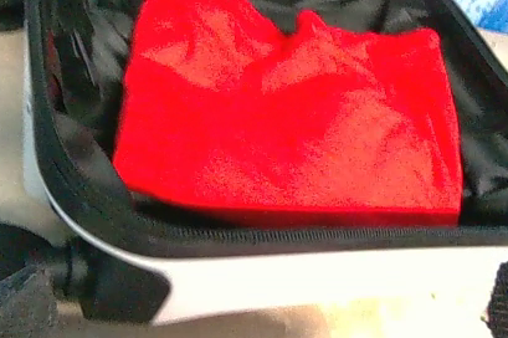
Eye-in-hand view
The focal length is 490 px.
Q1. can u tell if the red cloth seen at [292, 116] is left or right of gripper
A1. right

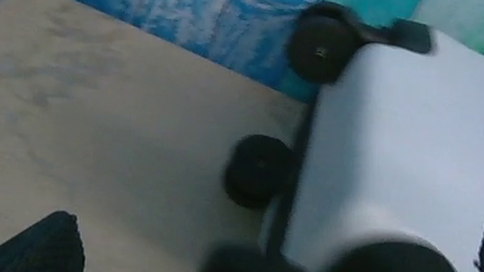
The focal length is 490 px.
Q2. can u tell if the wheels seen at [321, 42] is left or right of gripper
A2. right

